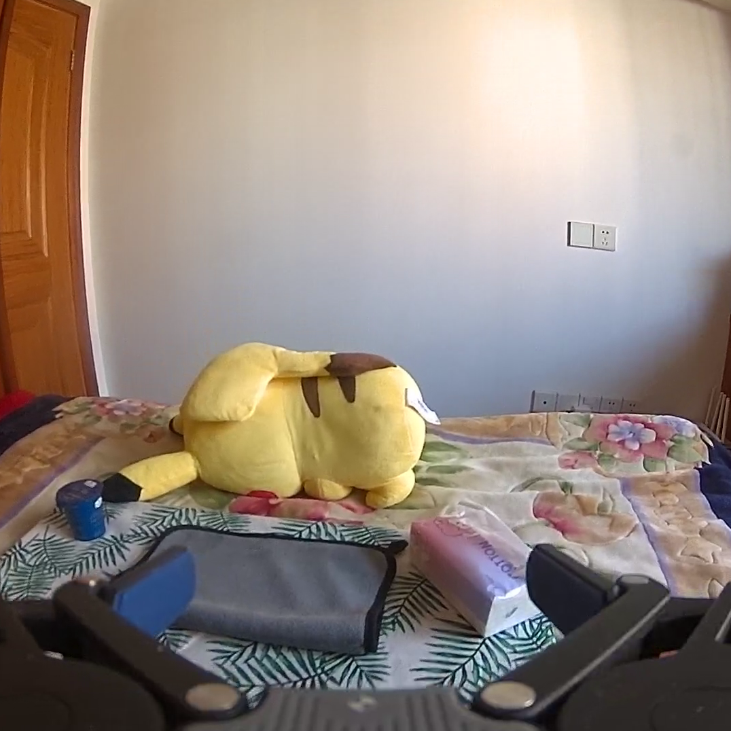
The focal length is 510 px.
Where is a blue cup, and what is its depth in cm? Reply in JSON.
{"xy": [79, 499], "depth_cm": 55.6}
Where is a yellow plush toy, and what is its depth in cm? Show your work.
Position in the image: (283, 422)
Edge pixels: (270, 491), (273, 347)
Apparent span = sqrt((273 - 270)^2 + (491 - 347)^2) = 144 px
Physical span ≈ 21.2 cm
Distance from the camera = focal length * physical span / apparent span = 510 * 21.2 / 144 = 75.1 cm
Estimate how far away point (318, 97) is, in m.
1.38
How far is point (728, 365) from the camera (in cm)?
142.1
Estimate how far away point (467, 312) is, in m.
1.58
